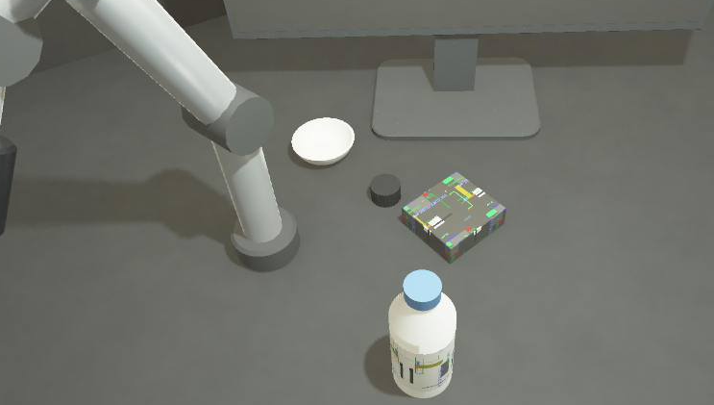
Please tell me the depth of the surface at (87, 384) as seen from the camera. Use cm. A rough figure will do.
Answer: 59 centimeters
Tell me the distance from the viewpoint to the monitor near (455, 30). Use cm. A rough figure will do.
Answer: 75 centimeters
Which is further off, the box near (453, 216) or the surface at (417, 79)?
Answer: the surface at (417, 79)
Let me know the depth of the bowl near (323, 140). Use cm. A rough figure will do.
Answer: 80 centimeters
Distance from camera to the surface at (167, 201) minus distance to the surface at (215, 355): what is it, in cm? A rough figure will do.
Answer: 15 centimeters
